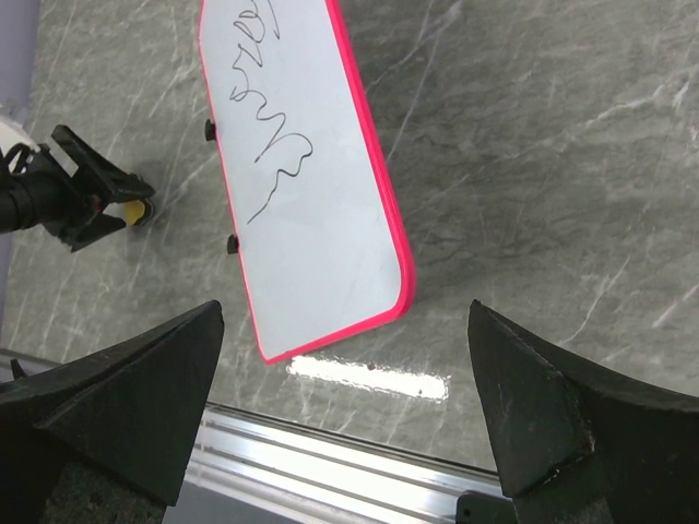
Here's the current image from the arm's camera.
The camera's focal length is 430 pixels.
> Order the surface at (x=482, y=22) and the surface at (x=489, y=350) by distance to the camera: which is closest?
The surface at (x=489, y=350)
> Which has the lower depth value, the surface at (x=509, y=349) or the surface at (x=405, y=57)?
The surface at (x=509, y=349)
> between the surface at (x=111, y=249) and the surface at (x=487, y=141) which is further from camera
The surface at (x=111, y=249)
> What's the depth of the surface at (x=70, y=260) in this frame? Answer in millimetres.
650 millimetres
